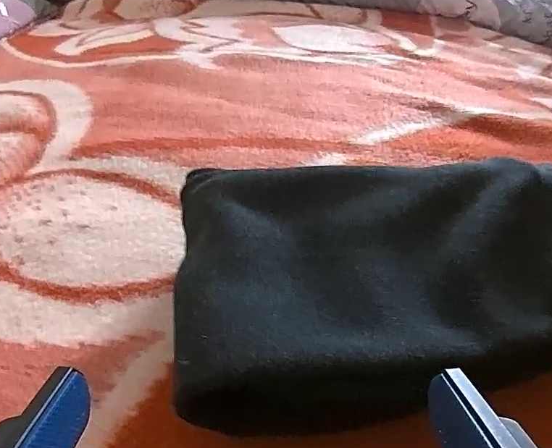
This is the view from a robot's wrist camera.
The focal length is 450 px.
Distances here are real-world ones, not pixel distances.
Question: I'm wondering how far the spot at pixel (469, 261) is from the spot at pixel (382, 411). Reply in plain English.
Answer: They're about 84 mm apart.

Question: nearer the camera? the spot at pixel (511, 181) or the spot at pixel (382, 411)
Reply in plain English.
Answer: The spot at pixel (382, 411), I think.

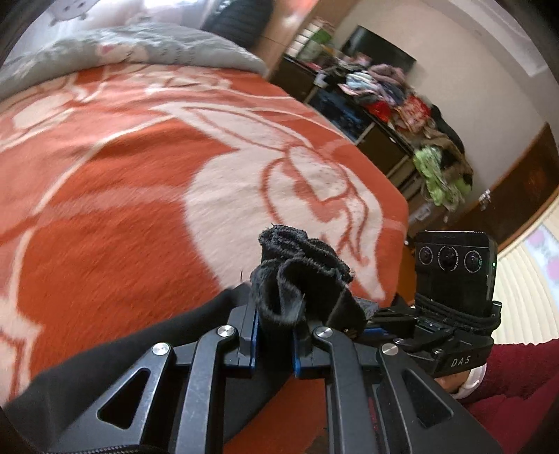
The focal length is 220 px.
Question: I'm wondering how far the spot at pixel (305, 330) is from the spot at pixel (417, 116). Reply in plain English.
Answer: They're about 2052 mm apart.

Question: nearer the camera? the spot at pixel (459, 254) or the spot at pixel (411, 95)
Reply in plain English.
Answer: The spot at pixel (459, 254), I think.

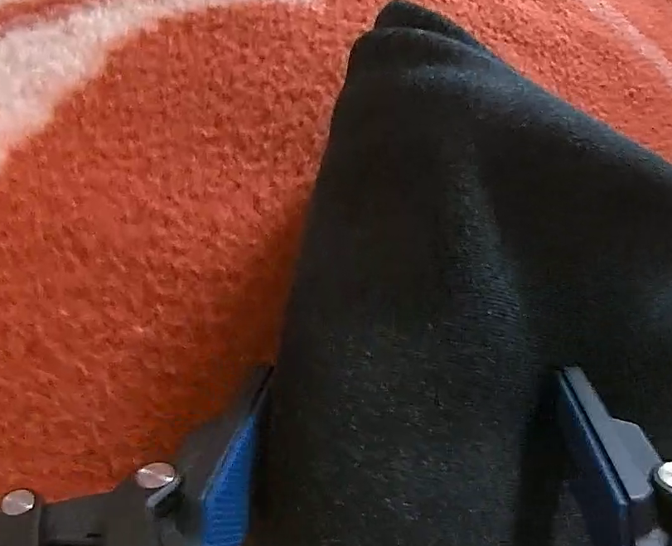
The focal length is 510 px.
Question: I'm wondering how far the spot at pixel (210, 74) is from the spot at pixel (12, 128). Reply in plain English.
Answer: They're about 67 mm apart.

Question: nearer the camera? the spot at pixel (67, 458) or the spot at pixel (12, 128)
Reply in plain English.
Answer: The spot at pixel (67, 458), I think.

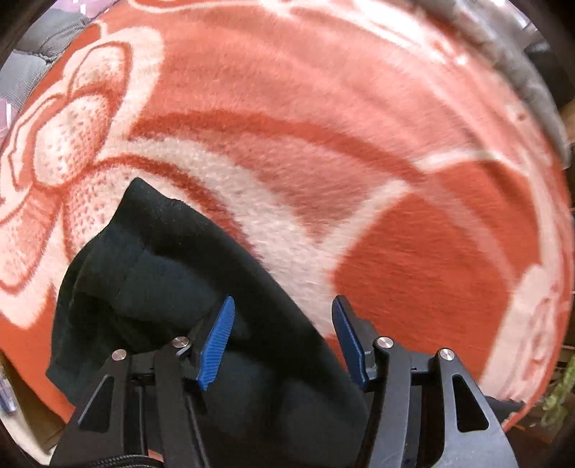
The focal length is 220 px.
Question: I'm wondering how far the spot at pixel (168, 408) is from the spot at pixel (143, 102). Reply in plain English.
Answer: They're about 323 mm apart.

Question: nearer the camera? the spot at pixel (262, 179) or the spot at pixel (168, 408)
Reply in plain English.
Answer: The spot at pixel (168, 408), I think.

